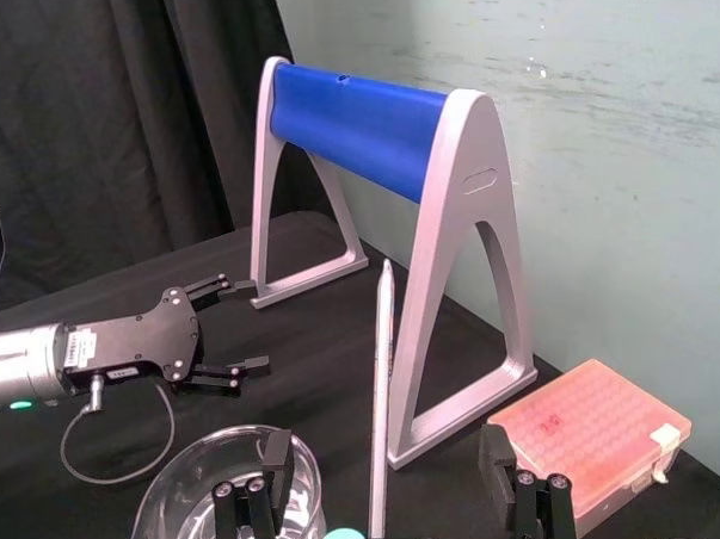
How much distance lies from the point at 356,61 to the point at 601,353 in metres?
0.77

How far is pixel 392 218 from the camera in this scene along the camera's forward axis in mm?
1158

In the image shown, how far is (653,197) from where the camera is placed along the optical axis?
1.879 ft

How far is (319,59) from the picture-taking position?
116.2 cm

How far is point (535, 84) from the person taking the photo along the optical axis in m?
0.66

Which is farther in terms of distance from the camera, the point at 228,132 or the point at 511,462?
the point at 228,132

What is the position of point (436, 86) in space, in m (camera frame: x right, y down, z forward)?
(0.136, -0.327, 0.842)

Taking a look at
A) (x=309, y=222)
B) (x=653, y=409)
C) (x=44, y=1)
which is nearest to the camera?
(x=653, y=409)

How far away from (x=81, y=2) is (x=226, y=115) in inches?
16.29

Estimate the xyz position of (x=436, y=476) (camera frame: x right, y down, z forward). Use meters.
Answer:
(0.060, 0.163, 0.365)

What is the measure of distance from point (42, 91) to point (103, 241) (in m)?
0.35

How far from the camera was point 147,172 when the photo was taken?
1.04 m

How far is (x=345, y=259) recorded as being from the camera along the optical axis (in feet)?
2.08

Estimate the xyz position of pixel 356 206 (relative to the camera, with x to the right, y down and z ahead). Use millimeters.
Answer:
(-10, -172, 1299)

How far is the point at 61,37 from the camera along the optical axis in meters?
0.95

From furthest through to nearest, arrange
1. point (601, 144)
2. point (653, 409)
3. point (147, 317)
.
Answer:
point (601, 144)
point (147, 317)
point (653, 409)

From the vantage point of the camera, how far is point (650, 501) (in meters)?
0.33

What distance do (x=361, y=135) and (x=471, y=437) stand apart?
263mm

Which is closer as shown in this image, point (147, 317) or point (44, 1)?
point (147, 317)

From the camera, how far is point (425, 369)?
0.47 m

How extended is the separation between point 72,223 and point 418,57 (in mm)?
887

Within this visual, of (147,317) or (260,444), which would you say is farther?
(147,317)

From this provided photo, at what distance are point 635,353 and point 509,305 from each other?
41.7 cm
